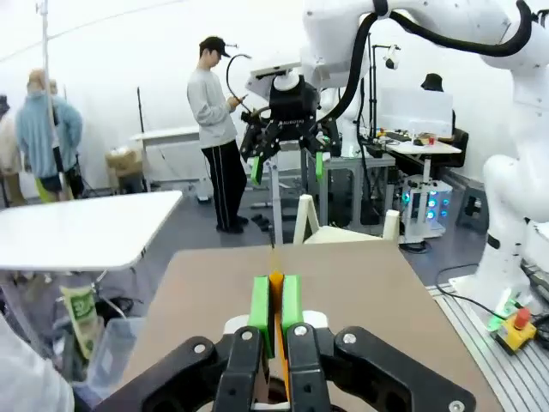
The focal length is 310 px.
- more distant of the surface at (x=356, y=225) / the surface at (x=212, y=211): the surface at (x=212, y=211)
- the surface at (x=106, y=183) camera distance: 3.82 meters
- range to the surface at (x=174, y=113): 3.55 meters
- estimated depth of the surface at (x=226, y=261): 0.77 meters
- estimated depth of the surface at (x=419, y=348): 0.47 meters
